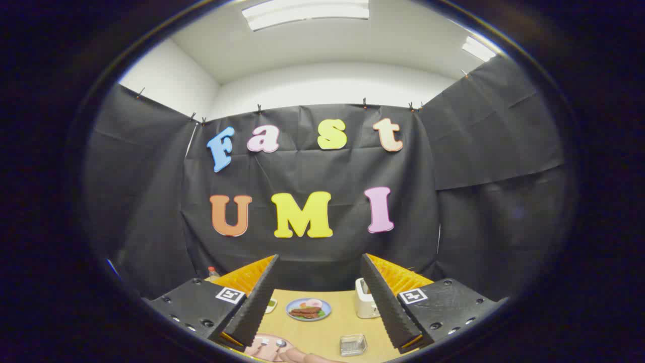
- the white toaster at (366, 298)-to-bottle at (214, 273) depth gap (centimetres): 8.0
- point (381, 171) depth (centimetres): 92.9
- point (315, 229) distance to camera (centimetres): 87.6
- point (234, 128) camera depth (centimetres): 99.0
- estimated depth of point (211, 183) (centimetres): 91.8
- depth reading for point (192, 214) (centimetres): 84.1
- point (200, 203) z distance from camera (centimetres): 87.5
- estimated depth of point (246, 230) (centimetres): 87.0
